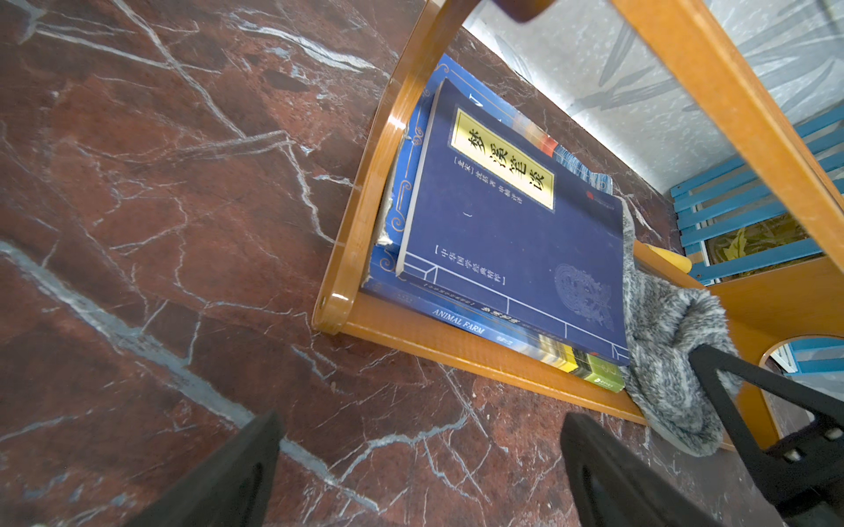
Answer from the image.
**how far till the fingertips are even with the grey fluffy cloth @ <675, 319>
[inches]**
Roughly 5.2 inches.

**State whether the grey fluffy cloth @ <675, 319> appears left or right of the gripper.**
I'm going with right.

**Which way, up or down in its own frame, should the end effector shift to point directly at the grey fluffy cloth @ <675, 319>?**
Move the gripper down.

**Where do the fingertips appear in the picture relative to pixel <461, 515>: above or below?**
The fingertips appear above pixel <461, 515> in the picture.

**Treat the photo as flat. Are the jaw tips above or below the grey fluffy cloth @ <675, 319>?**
The jaw tips appear below the grey fluffy cloth @ <675, 319> in the photo.

